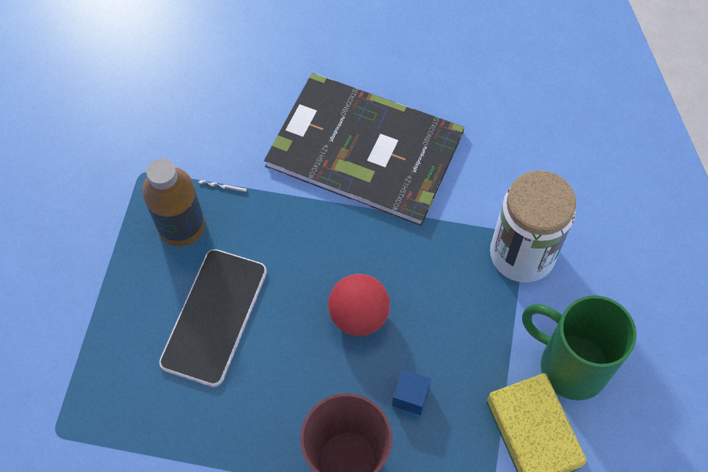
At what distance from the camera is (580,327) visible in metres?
1.023

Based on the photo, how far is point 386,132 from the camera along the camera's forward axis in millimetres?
1149

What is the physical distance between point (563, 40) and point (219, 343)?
22.95 inches

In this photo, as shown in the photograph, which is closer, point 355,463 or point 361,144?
point 355,463

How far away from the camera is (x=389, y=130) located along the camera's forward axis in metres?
1.150

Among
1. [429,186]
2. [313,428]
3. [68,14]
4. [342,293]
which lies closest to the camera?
[313,428]

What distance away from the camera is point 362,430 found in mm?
984

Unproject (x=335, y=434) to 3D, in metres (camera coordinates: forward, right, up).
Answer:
(0.997, -0.019, -0.206)

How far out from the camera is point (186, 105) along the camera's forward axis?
1185mm

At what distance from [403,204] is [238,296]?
0.708ft

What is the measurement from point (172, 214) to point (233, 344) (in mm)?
154

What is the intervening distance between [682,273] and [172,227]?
574 mm

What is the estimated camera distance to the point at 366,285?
3.309ft

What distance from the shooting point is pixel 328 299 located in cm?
103.0

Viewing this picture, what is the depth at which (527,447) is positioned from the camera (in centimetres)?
96.6

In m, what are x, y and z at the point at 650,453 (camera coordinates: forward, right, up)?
(0.994, 0.307, -0.225)

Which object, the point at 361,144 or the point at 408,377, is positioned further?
the point at 361,144

